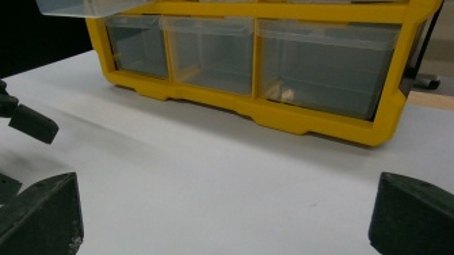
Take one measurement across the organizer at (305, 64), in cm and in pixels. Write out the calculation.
True size ≈ 39.0 cm
Edges: (103, 73), (415, 73)
Apparent size = 415 - 103 = 312 px
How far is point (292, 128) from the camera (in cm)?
30.0
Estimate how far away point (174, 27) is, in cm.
33.0
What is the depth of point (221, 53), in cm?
32.5
